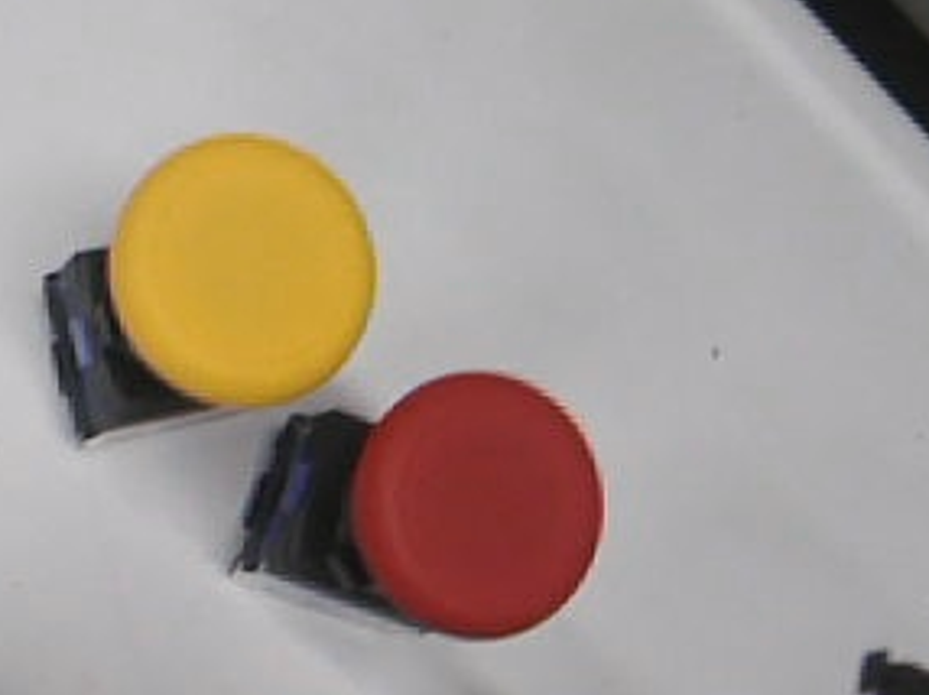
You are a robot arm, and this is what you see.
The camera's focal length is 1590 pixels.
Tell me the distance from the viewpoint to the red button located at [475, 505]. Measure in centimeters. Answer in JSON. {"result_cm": 22.7}
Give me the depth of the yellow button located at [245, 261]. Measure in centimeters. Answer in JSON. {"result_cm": 22.1}
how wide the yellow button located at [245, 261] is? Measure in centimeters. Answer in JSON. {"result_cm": 3.8}
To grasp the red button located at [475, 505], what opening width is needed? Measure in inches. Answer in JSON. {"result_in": 1.5}
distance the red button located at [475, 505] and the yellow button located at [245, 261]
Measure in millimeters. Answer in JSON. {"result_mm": 47}
